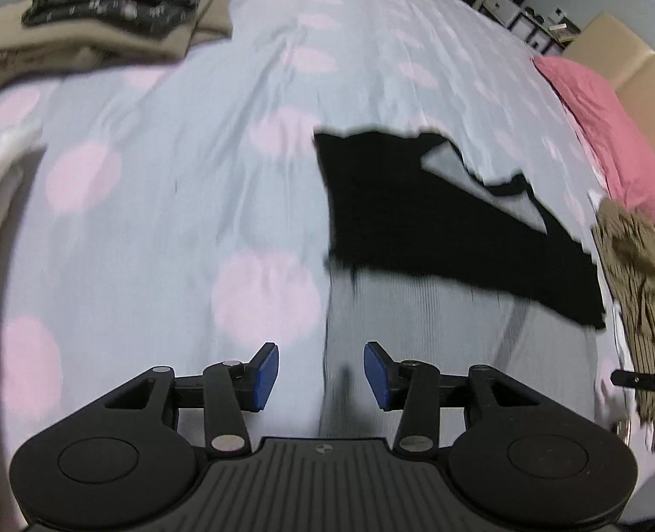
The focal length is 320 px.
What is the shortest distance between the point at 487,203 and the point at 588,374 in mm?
262

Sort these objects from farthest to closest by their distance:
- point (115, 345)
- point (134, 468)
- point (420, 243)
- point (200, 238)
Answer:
1. point (420, 243)
2. point (200, 238)
3. point (115, 345)
4. point (134, 468)

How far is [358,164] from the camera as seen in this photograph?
25.5 cm

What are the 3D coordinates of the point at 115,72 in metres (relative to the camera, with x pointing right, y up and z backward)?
(-0.224, 0.209, -0.235)

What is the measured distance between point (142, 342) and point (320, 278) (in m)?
0.129

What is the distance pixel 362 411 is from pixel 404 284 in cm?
9.9

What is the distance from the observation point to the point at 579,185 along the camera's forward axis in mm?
486

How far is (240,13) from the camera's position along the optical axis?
34.7 cm

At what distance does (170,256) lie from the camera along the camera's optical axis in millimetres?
195

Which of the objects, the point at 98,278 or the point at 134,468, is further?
the point at 98,278

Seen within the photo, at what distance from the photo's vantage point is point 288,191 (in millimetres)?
243

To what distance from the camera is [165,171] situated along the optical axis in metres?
0.215

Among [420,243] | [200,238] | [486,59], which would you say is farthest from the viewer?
[486,59]

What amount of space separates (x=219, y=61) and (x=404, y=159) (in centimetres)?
22.6

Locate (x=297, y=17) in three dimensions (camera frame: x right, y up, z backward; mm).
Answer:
(-45, 389, -384)

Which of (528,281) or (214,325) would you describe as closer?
(214,325)

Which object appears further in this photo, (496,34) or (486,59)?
(496,34)

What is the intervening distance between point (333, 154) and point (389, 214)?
6.8 cm

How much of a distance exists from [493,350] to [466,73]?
52.7cm

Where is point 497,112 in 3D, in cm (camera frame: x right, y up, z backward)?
(30.3, 27.4, -45.9)

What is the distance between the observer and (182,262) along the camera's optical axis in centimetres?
19.7

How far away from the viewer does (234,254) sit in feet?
0.690

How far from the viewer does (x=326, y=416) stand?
18.6 cm
